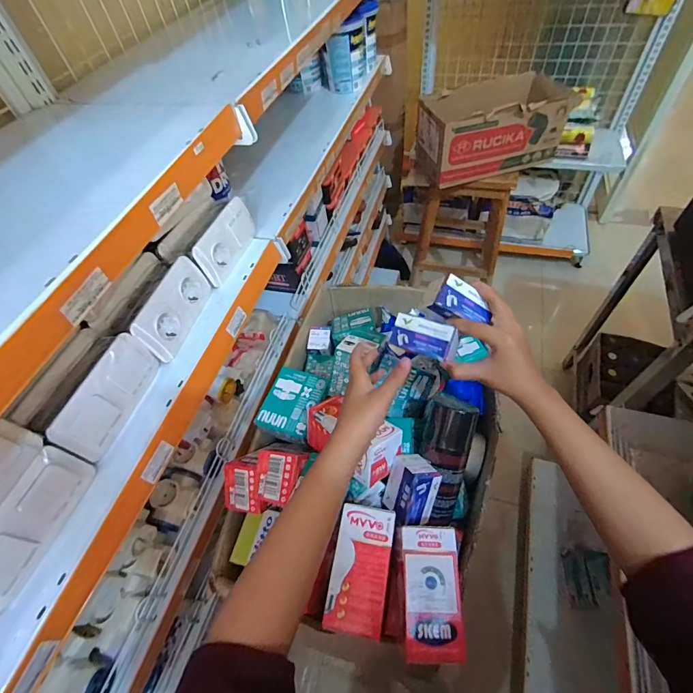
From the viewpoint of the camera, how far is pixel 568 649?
3.483ft

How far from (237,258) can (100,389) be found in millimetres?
309

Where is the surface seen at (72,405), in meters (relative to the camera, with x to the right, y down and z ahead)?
(-0.315, 0.068, 0.441)

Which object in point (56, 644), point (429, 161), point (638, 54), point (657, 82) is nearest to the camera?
point (56, 644)

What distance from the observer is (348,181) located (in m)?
1.166

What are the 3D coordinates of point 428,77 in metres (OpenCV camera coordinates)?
(0.432, -1.413, 2.016)

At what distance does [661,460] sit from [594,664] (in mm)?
611

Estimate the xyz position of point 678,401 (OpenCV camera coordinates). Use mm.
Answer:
(1187, 196, 1373)

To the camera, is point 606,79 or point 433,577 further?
point 606,79

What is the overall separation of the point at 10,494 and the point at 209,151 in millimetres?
435

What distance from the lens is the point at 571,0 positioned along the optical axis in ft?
5.533

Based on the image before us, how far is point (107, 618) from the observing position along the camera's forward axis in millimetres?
539

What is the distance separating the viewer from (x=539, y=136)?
4.311ft

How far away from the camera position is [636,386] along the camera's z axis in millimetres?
1069

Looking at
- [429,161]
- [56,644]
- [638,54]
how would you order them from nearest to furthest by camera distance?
1. [56,644]
2. [429,161]
3. [638,54]

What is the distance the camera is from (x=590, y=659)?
1.032m

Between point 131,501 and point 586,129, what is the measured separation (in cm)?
217.0

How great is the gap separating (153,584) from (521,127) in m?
1.540

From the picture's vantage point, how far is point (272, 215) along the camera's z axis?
29.94 inches

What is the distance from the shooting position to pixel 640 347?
4.525 feet

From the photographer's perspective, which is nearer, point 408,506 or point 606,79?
point 408,506

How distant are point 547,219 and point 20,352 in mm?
2215

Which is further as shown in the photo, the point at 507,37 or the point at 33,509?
the point at 507,37
